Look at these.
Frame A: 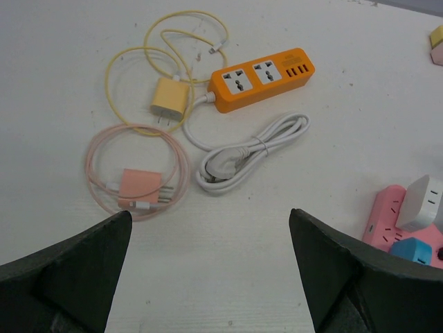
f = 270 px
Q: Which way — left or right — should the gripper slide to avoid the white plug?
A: left
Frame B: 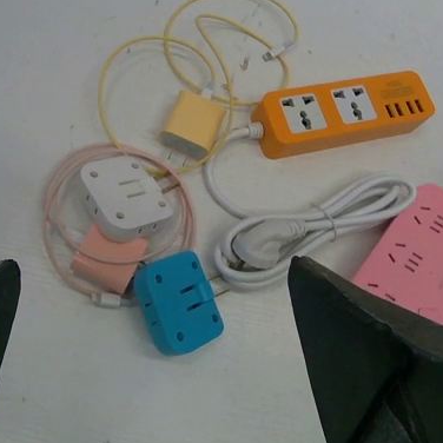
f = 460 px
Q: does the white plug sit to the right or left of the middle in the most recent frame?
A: left
